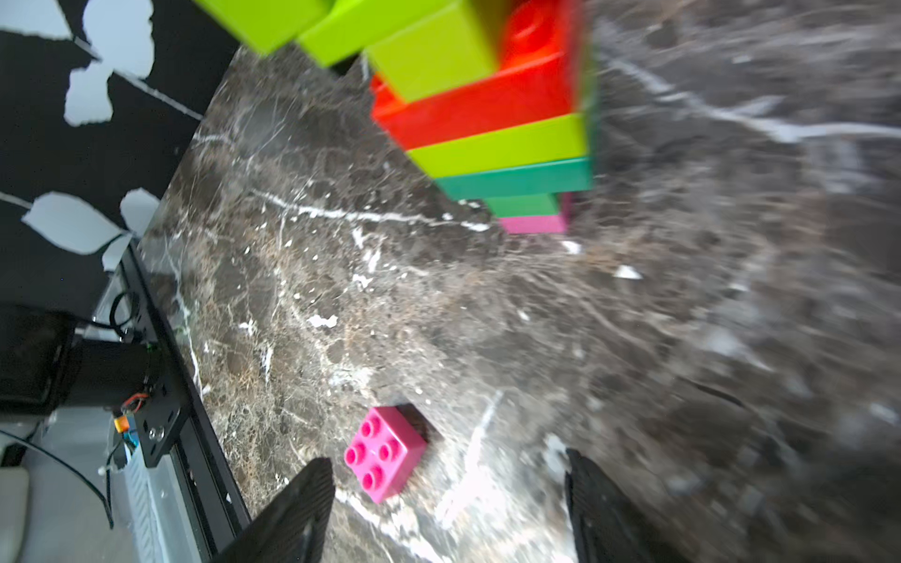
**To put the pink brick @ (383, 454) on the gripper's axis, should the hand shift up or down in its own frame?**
The gripper should go down.

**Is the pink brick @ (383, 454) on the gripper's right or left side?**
Left!

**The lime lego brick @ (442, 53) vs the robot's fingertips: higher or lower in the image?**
The lime lego brick @ (442, 53) is higher in the image.

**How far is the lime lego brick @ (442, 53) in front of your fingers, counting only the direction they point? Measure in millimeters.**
34 millimeters forward.

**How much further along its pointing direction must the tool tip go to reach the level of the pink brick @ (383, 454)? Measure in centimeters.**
4.9 centimeters along the approach axis.

